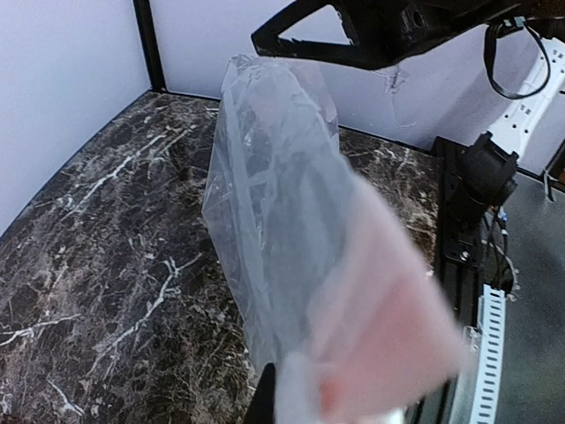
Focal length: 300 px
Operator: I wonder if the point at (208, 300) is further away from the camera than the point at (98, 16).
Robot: Nope.
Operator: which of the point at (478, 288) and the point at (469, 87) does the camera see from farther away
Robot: The point at (469, 87).
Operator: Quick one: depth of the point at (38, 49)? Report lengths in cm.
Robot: ~39.4cm.
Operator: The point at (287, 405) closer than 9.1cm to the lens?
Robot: Yep.
